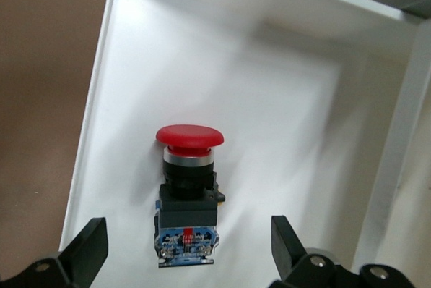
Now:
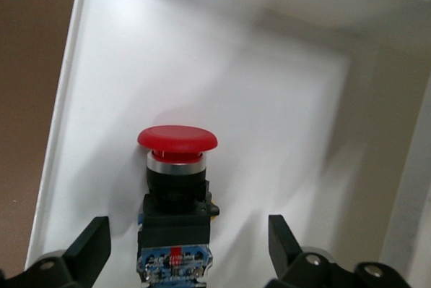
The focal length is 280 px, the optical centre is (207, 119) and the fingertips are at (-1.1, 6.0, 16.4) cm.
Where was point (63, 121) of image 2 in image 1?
[92, 121]
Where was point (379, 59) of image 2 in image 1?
[368, 65]
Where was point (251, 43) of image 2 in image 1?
[250, 51]
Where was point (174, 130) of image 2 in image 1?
[186, 129]
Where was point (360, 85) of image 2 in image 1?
[351, 88]
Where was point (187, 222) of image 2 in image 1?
[198, 207]
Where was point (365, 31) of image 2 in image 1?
[355, 40]
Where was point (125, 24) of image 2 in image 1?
[144, 37]
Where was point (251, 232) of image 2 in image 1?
[253, 215]
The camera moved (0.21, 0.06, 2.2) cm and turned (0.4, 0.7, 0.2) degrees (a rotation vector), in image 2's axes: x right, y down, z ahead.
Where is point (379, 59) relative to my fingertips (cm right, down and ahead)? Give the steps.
Match in image 1: (368, 65)
Lens distortion: small
With the camera's turn undone = (368, 65) rotated by (-0.4, -0.7, -0.2) degrees = (363, 67)
Parallax in x = 363 - 379 = -16 px
Pixels from centre = 363 - 207 = 156 px
Depth = (focal length * move right - pixels from centre * move ahead) / parallax = (280 * 0.21 - 156 * 2.2) / (-16) = (58.8 - 343.2) / (-16) = -284.4 / (-16) = 17.8 cm
Right of the camera ≈ 11.1 cm
Down from the camera ≈ -3.9 cm
From the fingertips = (right, down, depth) - fingertips = (11.1, -3.9, 17.8) - (-1.1, 6.0, 16.4) = (12.2, -9.9, 1.4) cm
Is that point where the fingertips would close? no
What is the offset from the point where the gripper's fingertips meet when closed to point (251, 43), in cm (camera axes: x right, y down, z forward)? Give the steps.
Match in image 1: (250, 51)
Lens distortion: small
With the camera's turn undone = (250, 51) rotated by (-0.4, -0.7, -0.2) degrees = (246, 53)
Parallax in y = 53 - 43 = 10 px
Pixels from centre = 53 - 119 = -66 px
Depth = (focal length * move down - pixels from centre * move ahead) / parallax = (280 * 0.06 - (-66) * 2.2) / 10 = (16.8 - (-145.2)) / 10 = 162 / 10 = 16.2 cm
Right of the camera = (x - centre x) * depth / focal length = (251 - 207) * 16.2 / 280 = 2.5 cm
Down from the camera = (y - centre y) * depth / focal length = (43 - 119) * 16.2 / 280 = -4.4 cm
From the fingertips = (right, down, depth) - fingertips = (2.5, -4.4, 16.2) - (-1.1, 6.0, 16.4) = (3.6, -10.4, -0.2) cm
Is that point where the fingertips would close? no
